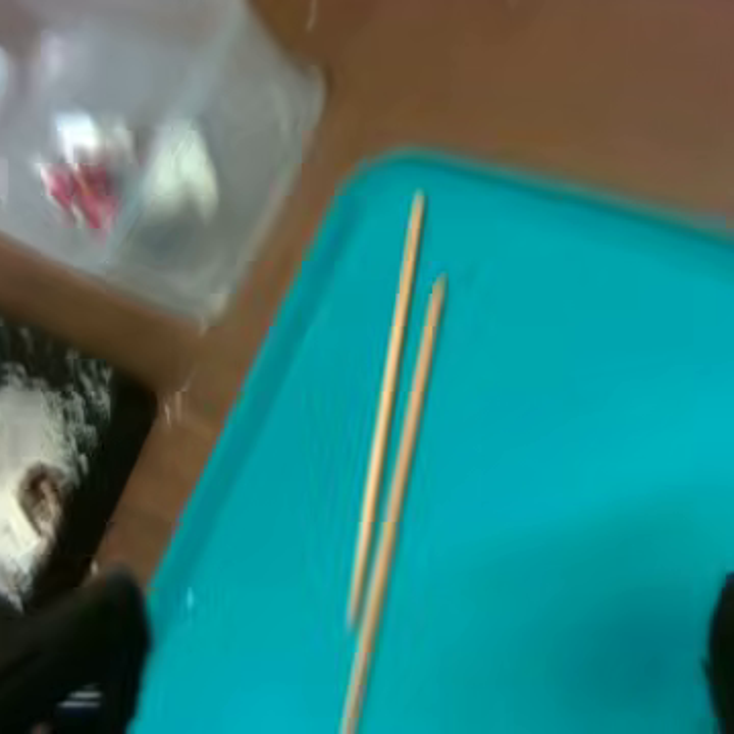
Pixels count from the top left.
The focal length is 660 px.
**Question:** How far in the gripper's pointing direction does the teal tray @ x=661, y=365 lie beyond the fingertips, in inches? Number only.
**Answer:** 8.6

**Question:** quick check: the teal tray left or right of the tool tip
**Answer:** right

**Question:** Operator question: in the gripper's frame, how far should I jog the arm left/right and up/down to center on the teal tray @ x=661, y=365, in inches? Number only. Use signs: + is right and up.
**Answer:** 4.4, -2.5

